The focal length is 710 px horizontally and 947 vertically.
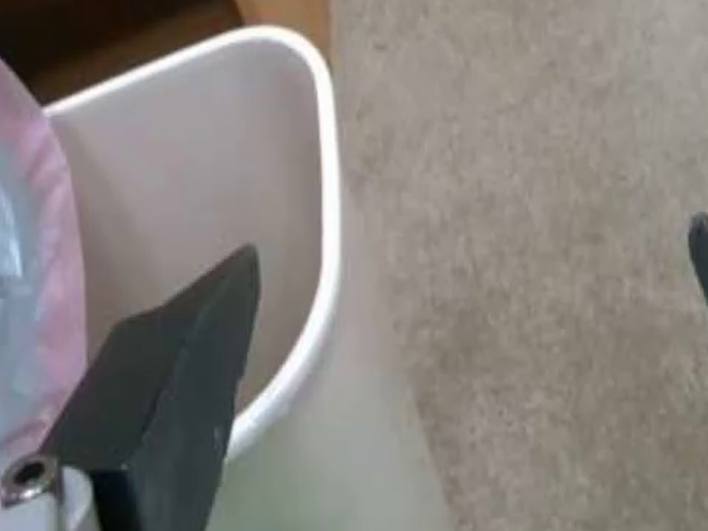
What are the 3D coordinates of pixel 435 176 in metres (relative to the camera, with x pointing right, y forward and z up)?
(0.072, 0.616, 0.059)

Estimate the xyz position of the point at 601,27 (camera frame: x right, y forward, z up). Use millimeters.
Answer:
(239, 653, 172)

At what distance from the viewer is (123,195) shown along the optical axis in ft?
1.14

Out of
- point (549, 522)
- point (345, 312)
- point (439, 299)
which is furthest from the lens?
point (439, 299)

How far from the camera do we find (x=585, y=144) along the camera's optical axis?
1.944ft

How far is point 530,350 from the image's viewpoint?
51.9 centimetres

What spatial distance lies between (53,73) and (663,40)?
1.980 feet

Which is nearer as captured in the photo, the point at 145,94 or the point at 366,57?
the point at 145,94

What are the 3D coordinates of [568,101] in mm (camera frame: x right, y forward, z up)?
(194, 620, 111)

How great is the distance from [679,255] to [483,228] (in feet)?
0.50

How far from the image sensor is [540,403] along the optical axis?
49.8 cm

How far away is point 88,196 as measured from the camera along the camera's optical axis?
346mm

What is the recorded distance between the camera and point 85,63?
0.74m

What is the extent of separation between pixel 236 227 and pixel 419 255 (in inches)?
9.97

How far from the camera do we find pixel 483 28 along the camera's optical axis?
700 mm

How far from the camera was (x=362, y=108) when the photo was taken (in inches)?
27.17

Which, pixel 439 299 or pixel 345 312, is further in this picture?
pixel 439 299

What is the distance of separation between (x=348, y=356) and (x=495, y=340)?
0.32m

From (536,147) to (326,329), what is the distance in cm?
43.9

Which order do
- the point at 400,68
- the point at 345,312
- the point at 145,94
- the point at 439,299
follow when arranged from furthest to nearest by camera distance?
the point at 400,68
the point at 439,299
the point at 145,94
the point at 345,312

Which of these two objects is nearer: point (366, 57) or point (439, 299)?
point (439, 299)

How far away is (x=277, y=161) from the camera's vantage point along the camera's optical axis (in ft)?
1.08

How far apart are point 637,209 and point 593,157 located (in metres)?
0.06
